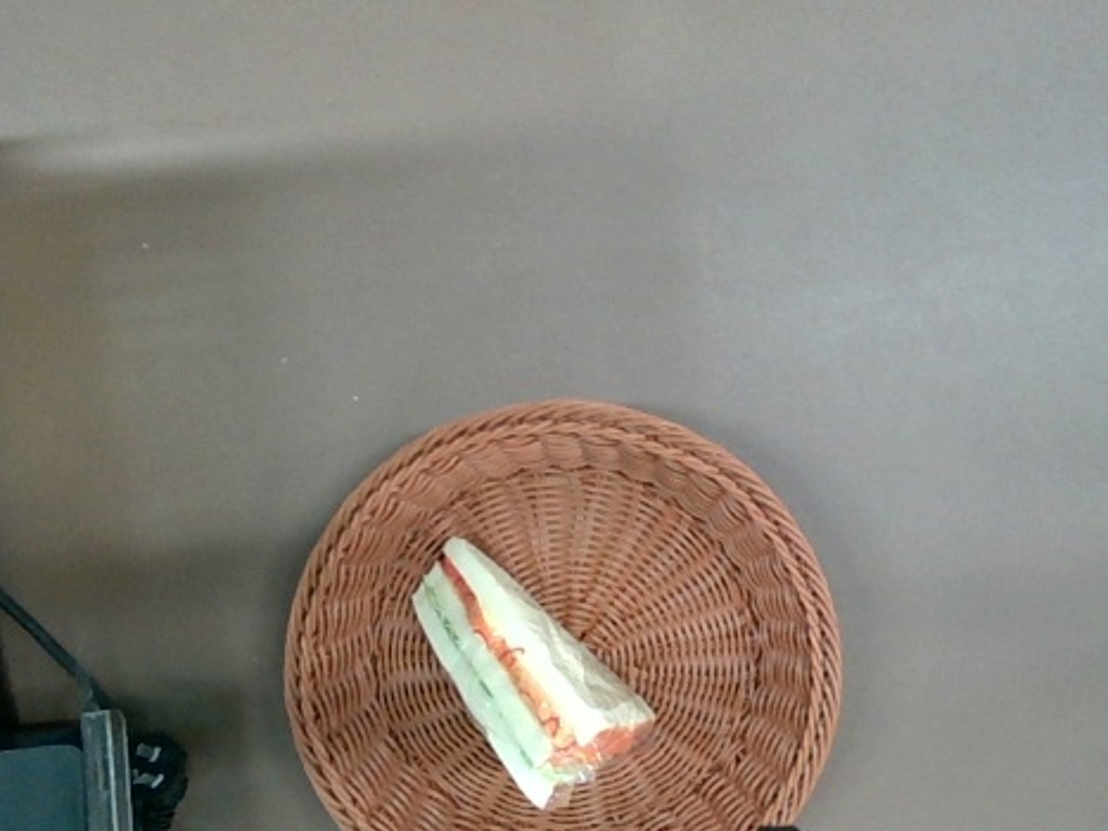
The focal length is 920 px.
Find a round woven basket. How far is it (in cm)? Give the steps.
Position in the image: (727, 547)
Opposite edges: (285, 668), (841, 668)
Size in the image = 841 - 285 = 556 px
Real size ≈ 29.4 cm
Depth = focal length × real size / size in the image = 920 × 29.4 / 556 = 48.6 cm
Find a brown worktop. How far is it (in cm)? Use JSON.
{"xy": [632, 165], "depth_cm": 49.4}
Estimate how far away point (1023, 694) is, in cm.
54.9
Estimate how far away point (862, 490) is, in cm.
52.7
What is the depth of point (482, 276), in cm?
50.2
